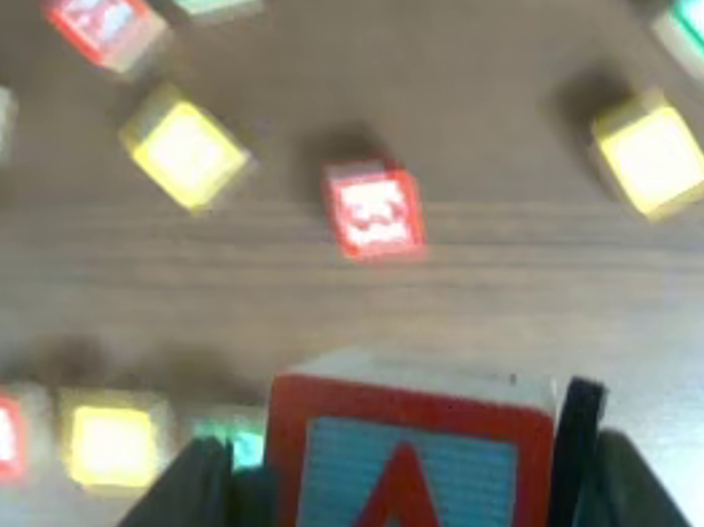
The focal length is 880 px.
From this photo, how wide is the red-faced wooden cube located at 372,200? No need to be exact. -> 34 millimeters
Checking: how far is the block located at 407,442 from my camera right now? No need to be exact. -> 82 millimeters
